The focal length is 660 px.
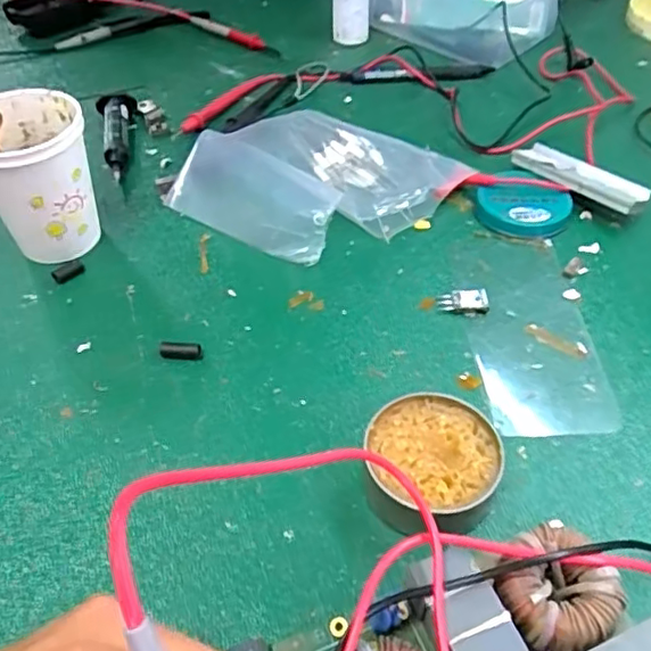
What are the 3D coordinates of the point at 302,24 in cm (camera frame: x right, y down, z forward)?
(-2.4, -31.3, 68.4)

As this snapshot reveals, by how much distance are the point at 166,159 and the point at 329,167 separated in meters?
0.131

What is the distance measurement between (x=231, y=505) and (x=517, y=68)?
497 millimetres

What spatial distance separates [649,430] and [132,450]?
0.881 feet

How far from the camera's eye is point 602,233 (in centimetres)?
44.6

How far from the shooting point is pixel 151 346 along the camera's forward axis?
386mm

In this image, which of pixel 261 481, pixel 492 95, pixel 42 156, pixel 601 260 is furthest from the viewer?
pixel 492 95

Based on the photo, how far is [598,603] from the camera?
0.830 ft

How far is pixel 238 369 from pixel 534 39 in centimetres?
47.7

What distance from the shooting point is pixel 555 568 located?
0.269 metres

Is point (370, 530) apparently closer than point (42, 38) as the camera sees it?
Yes

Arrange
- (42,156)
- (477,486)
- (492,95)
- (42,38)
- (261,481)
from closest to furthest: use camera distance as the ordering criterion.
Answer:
(477,486)
(261,481)
(42,156)
(492,95)
(42,38)

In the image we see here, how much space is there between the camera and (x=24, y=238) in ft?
1.371

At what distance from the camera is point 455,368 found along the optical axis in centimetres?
37.2

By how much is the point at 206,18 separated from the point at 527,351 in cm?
50.6

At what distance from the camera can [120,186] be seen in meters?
0.492

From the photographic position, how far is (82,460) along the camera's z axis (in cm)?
33.5

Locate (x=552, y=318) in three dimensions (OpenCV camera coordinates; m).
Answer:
(0.137, -0.004, 0.397)

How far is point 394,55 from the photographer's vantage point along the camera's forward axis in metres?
0.615

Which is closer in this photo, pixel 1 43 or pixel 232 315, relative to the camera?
pixel 232 315

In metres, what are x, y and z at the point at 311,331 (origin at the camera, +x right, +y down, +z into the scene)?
(-0.008, 0.004, 0.392)

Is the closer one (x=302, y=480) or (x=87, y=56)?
(x=302, y=480)

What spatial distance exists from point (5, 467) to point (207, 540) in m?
0.113
